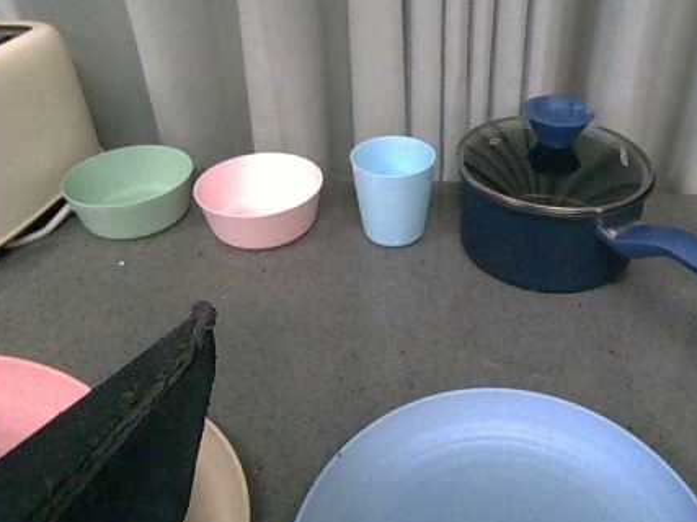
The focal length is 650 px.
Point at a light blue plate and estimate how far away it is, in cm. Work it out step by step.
Location: (506, 491)
Opposite edges: (315, 480), (683, 480)
Apparent span = 683 - 315 = 368 px
Actual span ≈ 20.4 cm
Depth = focal length * actual span / apparent span = 650 * 20.4 / 368 = 36.0 cm
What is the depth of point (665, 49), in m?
0.630
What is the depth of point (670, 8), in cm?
60.6
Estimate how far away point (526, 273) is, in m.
0.539
